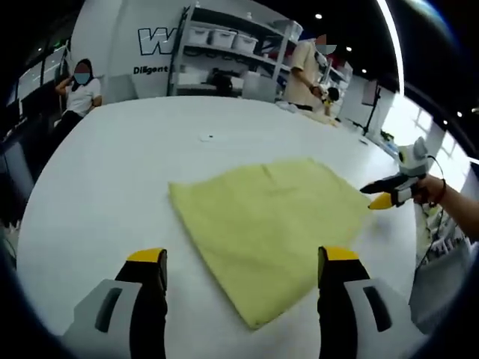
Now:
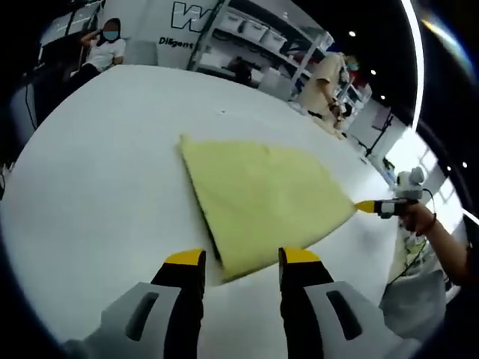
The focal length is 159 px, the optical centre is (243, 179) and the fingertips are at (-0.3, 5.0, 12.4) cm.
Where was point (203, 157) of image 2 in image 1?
[199, 205]
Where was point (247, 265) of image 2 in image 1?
[269, 313]
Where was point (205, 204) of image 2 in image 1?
[215, 267]
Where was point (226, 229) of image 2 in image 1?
[240, 284]
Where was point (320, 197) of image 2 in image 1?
[331, 205]
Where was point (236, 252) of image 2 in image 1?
[255, 304]
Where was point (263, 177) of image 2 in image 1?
[267, 206]
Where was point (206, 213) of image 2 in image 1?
[219, 278]
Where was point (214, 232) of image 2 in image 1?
[231, 296]
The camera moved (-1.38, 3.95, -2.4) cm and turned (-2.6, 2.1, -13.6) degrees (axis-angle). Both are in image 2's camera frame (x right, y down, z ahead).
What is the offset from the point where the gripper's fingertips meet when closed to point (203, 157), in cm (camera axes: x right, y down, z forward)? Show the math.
In image 1: (199, 205)
Lens distortion: small
Corrected for the turn = (199, 205) rotated by (2.6, -2.1, 13.6) degrees = (189, 186)
Parallax in y = 186 - 157 = 29 px
Pixels from centre = 186 - 179 = 7 px
Depth = (focal length · move down - pixels from centre · move ahead) / parallax = (159 · 3.95 - 7 · (-2.4)) / 29 = (628.05 - (-16.8)) / 29 = 644.85 / 29 = 22.2 cm
Right of the camera ≈ -5.8 cm
Down from the camera ≈ -3.2 cm
Offset = (right, down, depth) - fingertips = (-5.8, -3.2, 22.2) - (-0.3, 5.0, 12.4) = (-5.5, -8.2, 9.8) cm
Is that point where the fingertips would close? no
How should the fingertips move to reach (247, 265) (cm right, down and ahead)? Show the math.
In image 1: (269, 313)
Lens distortion: too large to triangulate
Depth ≈ 14.1 cm
Right of the camera ≈ 0.4 cm
Down from the camera ≈ 8.6 cm
Offset = (right, down, depth) - fingertips = (0.4, 8.6, 14.1) - (-0.3, 5.0, 12.4) = (0.7, 3.6, 1.7) cm
Is that point where the fingertips would close? no
